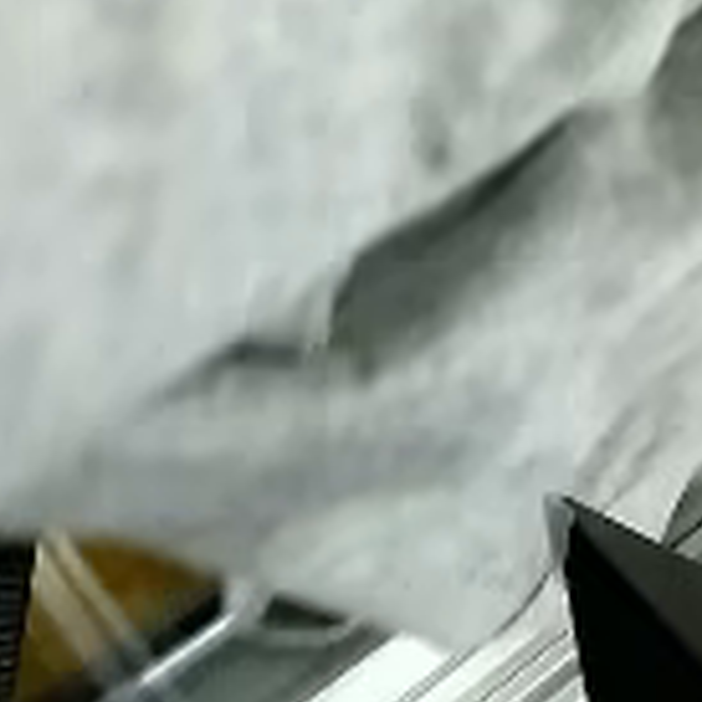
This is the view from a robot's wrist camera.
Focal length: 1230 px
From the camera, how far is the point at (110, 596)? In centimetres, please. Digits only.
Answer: 24
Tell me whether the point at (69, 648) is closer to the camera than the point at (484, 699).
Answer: Yep
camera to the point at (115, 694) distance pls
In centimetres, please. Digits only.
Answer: 27
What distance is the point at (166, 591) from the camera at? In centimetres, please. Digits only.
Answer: 25
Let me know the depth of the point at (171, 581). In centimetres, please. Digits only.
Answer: 25
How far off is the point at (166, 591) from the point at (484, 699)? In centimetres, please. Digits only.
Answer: 16
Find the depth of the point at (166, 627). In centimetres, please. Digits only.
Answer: 26
